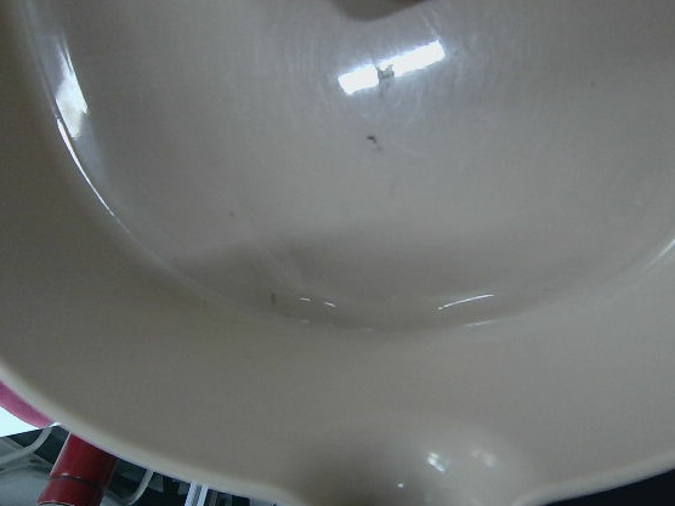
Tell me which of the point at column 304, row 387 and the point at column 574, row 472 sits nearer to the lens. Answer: point at column 574, row 472
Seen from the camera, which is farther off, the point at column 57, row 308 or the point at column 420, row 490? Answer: point at column 57, row 308
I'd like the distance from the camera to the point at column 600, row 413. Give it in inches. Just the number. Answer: 5.2
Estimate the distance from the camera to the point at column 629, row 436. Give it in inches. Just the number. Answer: 4.8
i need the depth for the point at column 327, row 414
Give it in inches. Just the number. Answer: 5.2
